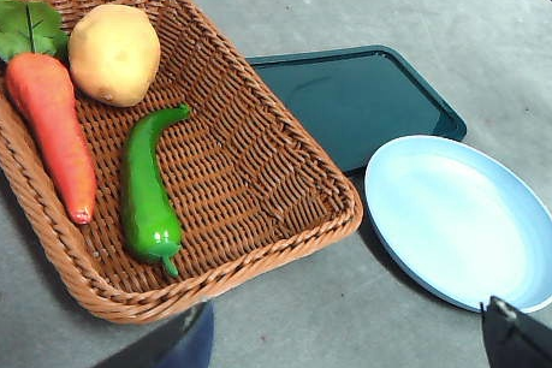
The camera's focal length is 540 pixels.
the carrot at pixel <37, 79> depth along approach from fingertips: 26.4 cm.
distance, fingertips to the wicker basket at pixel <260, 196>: 30.2 cm.
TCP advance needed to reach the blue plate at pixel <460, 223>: 36.3 cm.
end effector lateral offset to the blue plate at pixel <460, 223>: Right 10.3 cm.
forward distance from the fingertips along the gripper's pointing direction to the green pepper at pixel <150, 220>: 20.3 cm.
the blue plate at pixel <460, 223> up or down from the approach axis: Down.
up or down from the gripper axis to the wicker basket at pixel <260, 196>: Down.
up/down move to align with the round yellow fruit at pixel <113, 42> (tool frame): Up 4.4 cm.
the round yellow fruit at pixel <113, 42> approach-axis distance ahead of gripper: 29.7 cm.
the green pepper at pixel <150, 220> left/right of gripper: Left.
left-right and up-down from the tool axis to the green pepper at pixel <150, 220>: Left 12.5 cm; down 5.7 cm.
